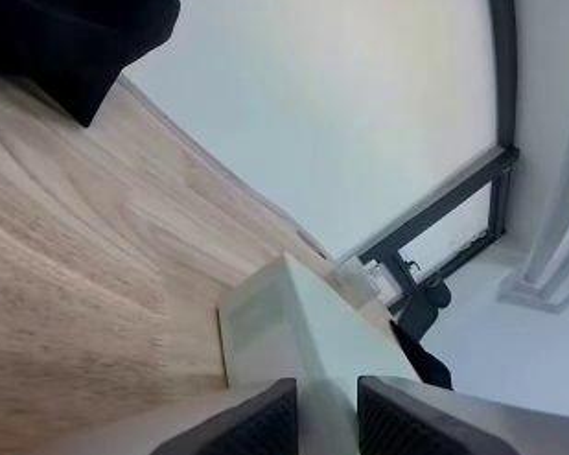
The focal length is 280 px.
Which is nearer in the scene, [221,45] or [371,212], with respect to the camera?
[221,45]

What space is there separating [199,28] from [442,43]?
75.0 cm

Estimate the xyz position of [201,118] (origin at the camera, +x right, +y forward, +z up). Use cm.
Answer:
(-22.8, 73.9, 29.6)

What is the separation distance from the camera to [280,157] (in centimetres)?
89.9

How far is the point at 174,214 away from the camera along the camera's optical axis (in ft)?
0.676

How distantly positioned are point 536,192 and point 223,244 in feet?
5.454

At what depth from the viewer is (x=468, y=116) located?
100.2cm

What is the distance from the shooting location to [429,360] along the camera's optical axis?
70.1 centimetres

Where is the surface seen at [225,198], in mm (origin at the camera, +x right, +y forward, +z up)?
(-69, 325, 34)

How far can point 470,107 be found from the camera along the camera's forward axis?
0.967m

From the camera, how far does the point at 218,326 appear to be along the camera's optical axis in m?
0.164

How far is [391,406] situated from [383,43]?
3.043 ft

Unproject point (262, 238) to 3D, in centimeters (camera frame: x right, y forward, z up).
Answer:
(-2.7, 34.0, -1.3)

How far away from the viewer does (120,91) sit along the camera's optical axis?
253 mm

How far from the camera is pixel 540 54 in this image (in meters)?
0.662

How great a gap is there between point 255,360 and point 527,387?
303.1cm

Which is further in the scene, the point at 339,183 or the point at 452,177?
the point at 452,177

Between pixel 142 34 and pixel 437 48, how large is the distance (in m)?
0.960

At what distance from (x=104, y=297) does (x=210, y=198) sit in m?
0.187

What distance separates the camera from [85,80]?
0.154 metres

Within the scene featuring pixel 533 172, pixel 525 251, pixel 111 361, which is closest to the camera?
pixel 111 361

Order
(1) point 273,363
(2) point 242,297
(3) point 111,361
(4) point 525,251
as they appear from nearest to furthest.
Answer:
1. (3) point 111,361
2. (1) point 273,363
3. (2) point 242,297
4. (4) point 525,251

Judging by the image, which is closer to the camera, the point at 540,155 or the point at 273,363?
the point at 273,363
